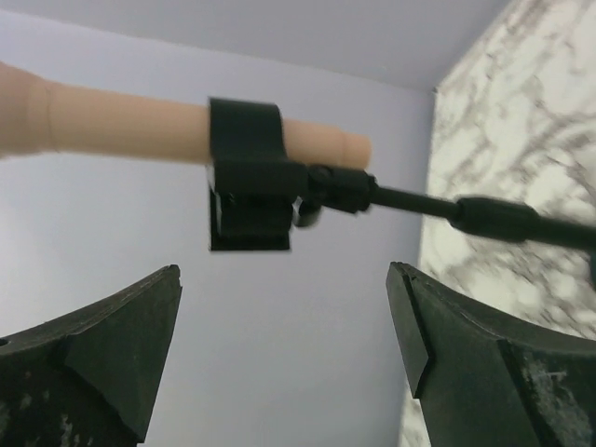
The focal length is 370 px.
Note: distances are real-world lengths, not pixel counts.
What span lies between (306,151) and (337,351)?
498 millimetres

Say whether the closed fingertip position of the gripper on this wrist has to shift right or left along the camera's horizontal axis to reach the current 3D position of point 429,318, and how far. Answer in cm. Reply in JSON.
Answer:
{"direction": "right", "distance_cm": 4.5}

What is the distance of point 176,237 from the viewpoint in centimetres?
61.7

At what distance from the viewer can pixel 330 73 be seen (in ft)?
2.25

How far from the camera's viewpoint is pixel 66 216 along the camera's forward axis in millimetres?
600

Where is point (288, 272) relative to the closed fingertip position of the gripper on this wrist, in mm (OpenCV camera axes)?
(-16, 60, 479)

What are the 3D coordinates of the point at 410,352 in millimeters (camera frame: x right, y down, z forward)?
(39, 45, 131)

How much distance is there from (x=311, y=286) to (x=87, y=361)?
553mm

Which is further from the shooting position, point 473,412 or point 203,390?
point 203,390

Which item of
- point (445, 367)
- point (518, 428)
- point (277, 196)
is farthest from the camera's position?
point (277, 196)

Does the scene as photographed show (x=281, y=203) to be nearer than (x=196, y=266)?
Yes

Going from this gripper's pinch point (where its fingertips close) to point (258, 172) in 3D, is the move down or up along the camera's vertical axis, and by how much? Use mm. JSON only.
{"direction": "up", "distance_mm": 44}

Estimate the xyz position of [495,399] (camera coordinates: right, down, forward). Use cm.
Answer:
(3.9, 3.5, 7.2)

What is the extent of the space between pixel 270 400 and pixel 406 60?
619mm

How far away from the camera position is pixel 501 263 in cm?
39.2

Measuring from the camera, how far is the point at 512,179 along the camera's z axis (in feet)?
1.30

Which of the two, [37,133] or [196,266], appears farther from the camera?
[196,266]

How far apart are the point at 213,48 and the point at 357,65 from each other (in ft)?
0.87

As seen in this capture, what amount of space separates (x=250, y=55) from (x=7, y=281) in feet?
1.84

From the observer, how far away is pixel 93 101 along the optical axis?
18.3cm

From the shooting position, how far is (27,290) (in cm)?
57.7

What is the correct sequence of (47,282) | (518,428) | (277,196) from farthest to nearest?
(47,282)
(277,196)
(518,428)

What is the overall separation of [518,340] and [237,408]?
60.5 centimetres

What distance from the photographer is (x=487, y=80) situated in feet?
1.58

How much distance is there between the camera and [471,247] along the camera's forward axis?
1.489 ft

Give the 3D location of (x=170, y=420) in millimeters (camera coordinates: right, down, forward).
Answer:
(-208, 310, 577)

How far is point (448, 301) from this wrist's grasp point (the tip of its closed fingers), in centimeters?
6.8
